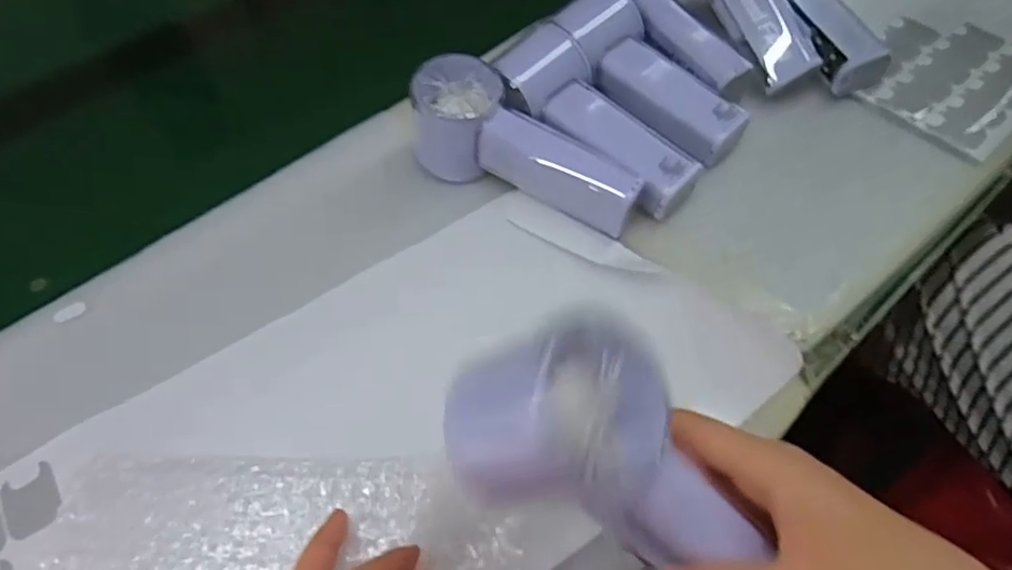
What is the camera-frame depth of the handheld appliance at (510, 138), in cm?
38.8
